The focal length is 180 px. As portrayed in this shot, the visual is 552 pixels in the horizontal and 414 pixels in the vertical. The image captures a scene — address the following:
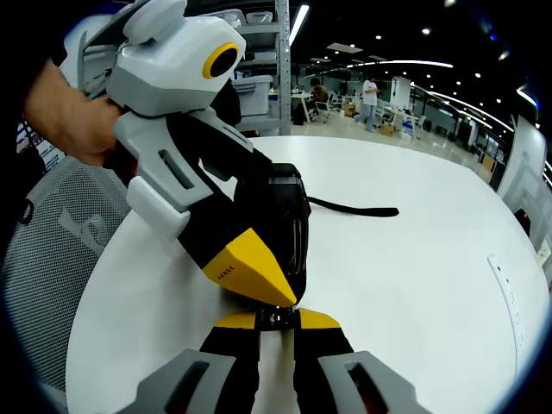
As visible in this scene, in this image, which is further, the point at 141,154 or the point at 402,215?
the point at 402,215

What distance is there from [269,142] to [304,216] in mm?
390

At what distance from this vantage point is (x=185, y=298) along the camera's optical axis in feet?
0.454

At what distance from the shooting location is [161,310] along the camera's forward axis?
12.7cm

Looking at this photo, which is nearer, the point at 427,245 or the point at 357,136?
the point at 427,245

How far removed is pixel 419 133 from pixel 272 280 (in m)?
5.582

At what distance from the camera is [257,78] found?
2.632 feet

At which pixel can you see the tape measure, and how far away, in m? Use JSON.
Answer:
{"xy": [280, 211], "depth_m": 0.100}

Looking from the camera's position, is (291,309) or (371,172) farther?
(371,172)

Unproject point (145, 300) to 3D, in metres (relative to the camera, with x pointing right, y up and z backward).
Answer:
(-0.130, -0.079, -0.131)

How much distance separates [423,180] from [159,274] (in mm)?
488

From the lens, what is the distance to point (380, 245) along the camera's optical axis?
181 millimetres

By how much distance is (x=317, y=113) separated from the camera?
156.04 inches

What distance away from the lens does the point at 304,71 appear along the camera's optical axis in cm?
414.2

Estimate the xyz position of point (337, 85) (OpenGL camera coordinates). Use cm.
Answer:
(182.1, 415.6, -430.1)

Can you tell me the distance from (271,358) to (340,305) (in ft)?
0.230

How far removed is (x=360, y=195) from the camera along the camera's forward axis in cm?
25.2

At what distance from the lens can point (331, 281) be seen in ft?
0.501
